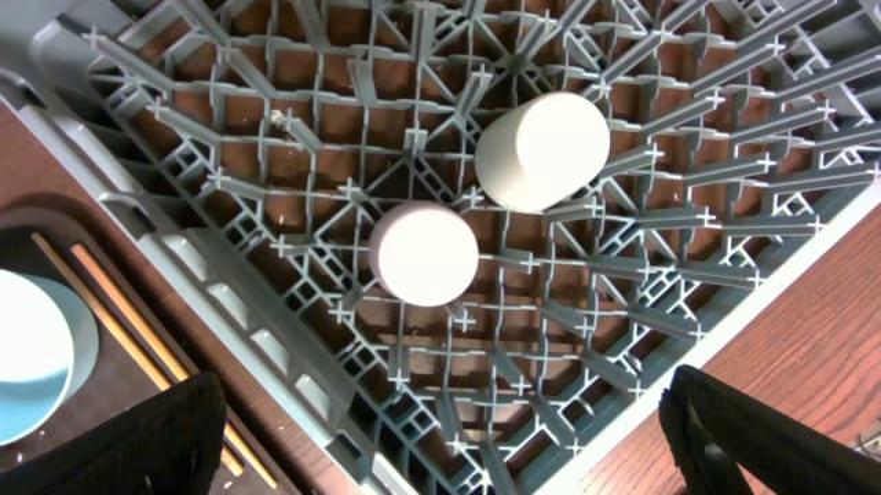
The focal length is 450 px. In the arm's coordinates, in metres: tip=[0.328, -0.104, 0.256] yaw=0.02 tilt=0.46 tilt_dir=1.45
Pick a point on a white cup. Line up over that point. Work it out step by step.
White cup: at (543, 146)
Going straight down, the gripper lands at: (414, 299)
Error right in the picture ≈ 0.072 m
Error up in the picture ≈ 0.097 m
Picture right, in the arm's axes = (cos(yaw), sin(yaw)) = (cos(0.02), sin(0.02)) = (1.000, 0.020)
Picture up, in the arm's axes = (-sin(yaw), cos(yaw)) = (-0.020, 1.000)
Move = error right * picture right + error up * picture up = 0.072 * (1.000, 0.020) + 0.097 * (-0.020, 1.000) = (0.070, 0.098) m
New position = tip + move = (0.328, -0.104) + (0.070, 0.098) = (0.398, -0.006) m
Length of the move = sqrt(0.070^2 + 0.098^2) = 0.120 m
Lined up to begin with (within 0.02 m)? 0.120 >= 0.02, so no
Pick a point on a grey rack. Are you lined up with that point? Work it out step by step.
Grey rack: at (733, 87)
Going straight down, the gripper lands at: (414, 299)
Error right in the picture ≈ 0.255 m
Error up in the picture ≈ 0.172 m
Picture right, in the arm's axes = (cos(yaw), sin(yaw)) = (cos(0.02), sin(0.02)) = (1.000, 0.020)
Picture up, in the arm's axes = (-sin(yaw), cos(yaw)) = (-0.020, 1.000)
Move = error right * picture right + error up * picture up = 0.255 * (1.000, 0.020) + 0.172 * (-0.020, 1.000) = (0.252, 0.177) m
New position = tip + move = (0.328, -0.104) + (0.252, 0.177) = (0.580, 0.073) m
Length of the move = sqrt(0.252^2 + 0.177^2) = 0.308 m
Lined up (within 0.02 m)? 0.308 >= 0.02, so no
